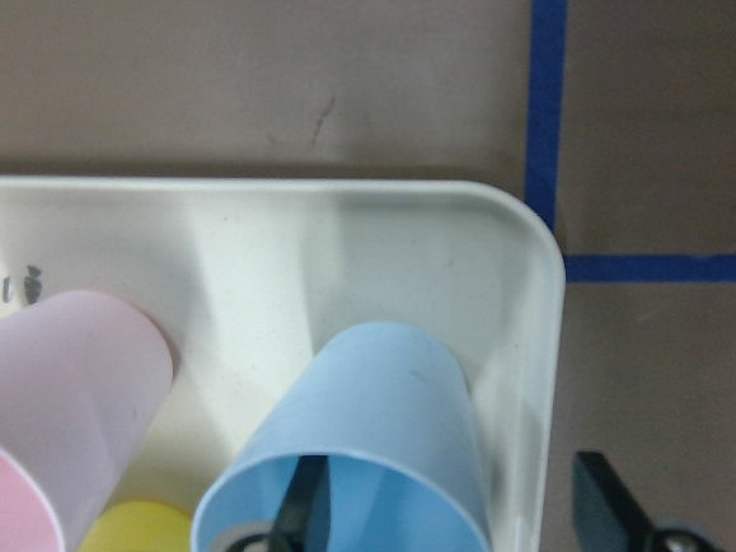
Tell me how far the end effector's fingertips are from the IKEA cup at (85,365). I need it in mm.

Something like 119 millimeters.

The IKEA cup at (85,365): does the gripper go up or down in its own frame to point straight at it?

It's up.

